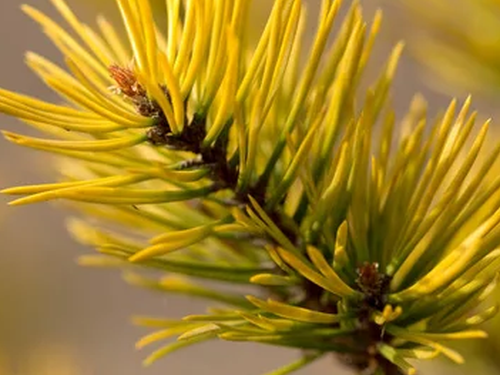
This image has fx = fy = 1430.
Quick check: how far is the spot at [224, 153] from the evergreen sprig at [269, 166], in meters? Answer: 0.010 m
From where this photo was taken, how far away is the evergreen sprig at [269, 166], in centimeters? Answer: 28.3 cm
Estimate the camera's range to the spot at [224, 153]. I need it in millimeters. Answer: 282 mm
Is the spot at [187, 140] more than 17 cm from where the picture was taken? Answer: yep
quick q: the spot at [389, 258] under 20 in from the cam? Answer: yep
